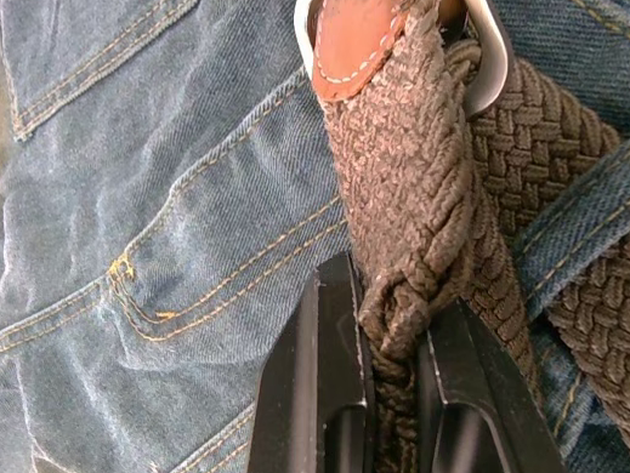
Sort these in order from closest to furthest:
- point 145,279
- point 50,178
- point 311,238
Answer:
point 311,238
point 145,279
point 50,178

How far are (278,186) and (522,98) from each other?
7.0 cm

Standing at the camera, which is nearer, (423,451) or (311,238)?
(423,451)

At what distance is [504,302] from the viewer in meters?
0.081

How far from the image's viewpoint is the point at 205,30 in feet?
0.517

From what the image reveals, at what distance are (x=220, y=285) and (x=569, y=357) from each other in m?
0.100

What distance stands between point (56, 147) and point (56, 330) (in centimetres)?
8.5

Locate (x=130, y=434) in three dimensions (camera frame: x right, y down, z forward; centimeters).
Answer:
(-7.6, 8.2, 19.9)

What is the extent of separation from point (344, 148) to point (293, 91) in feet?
0.151

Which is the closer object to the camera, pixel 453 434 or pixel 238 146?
pixel 453 434

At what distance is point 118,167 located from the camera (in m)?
0.191

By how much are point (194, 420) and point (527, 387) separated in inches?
5.40

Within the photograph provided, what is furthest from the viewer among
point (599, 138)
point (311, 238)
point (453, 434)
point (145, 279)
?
point (145, 279)

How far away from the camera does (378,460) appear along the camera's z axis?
6.8 cm

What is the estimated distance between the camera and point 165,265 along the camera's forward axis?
0.168 meters

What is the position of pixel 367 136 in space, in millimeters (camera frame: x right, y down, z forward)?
(9, -17, 81)

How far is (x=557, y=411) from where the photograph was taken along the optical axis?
93 mm

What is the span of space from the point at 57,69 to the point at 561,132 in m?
0.221

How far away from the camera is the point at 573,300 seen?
0.267ft

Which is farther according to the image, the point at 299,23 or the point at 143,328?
the point at 143,328

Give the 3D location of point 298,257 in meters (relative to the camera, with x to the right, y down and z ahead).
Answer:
(-0.005, 0.006, 0.131)

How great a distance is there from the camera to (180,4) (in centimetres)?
16.7

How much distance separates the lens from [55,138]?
224 mm
